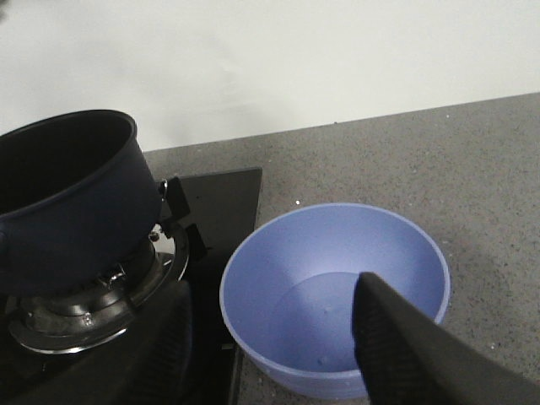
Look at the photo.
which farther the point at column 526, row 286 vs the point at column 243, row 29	The point at column 243, row 29
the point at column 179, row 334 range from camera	101 millimetres
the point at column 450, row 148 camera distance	502 millimetres
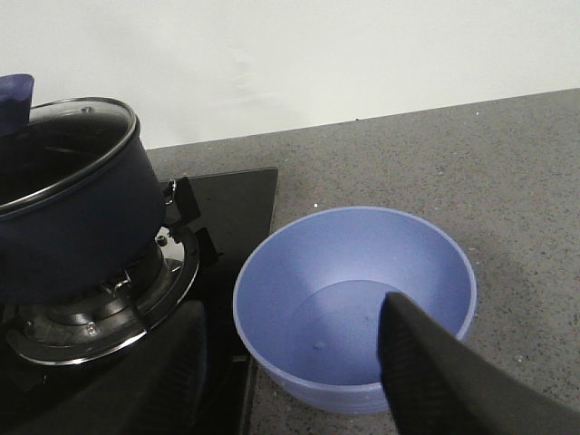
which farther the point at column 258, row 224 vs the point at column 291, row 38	The point at column 291, row 38
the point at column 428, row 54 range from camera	567 millimetres
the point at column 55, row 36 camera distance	555 millimetres
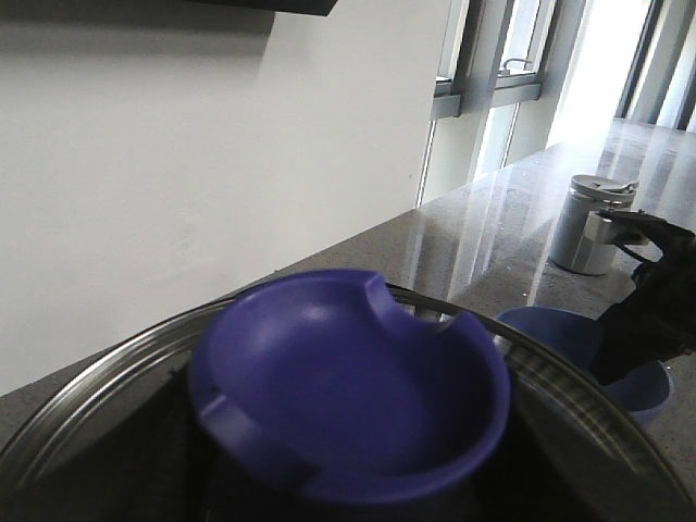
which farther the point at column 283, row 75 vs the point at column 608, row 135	The point at column 608, row 135
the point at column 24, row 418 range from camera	402 millimetres
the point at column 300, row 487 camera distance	73 millimetres
